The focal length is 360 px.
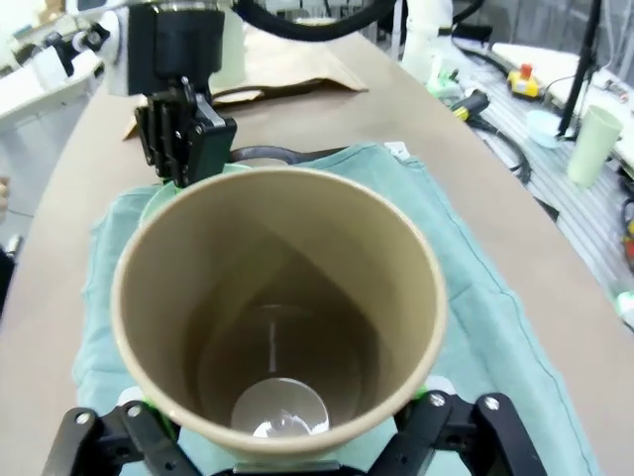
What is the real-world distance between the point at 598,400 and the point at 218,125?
0.362 meters

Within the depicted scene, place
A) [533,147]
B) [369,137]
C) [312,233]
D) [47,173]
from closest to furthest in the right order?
1. [312,233]
2. [369,137]
3. [533,147]
4. [47,173]

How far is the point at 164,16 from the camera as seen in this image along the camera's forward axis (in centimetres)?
19.0

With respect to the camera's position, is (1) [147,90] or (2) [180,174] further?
(2) [180,174]

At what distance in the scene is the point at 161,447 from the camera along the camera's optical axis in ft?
0.256

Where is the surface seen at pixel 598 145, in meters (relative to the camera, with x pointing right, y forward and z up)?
(0.552, 0.509, 0.191)

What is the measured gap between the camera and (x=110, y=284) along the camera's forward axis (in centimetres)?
26.6

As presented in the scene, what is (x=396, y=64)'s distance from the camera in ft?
1.960

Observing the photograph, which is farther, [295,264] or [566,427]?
[566,427]

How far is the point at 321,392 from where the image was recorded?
17.1 cm

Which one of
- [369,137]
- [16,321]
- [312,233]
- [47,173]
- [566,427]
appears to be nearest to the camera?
[312,233]

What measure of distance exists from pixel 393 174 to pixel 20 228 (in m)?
2.206

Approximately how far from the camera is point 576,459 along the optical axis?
17.5 cm

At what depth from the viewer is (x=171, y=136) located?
9.93 inches

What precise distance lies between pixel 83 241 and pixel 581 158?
32.82 inches

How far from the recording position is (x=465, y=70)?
0.808 metres

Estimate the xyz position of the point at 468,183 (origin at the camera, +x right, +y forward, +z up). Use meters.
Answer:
(0.176, 0.371, 0.068)

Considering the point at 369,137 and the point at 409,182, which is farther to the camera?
the point at 369,137

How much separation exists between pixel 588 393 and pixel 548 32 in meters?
3.916

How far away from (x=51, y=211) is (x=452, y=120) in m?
0.550

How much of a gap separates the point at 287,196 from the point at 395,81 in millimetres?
510

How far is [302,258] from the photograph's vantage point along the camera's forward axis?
150 millimetres

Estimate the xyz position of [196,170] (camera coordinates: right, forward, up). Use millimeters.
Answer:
(-82, 248, 55)
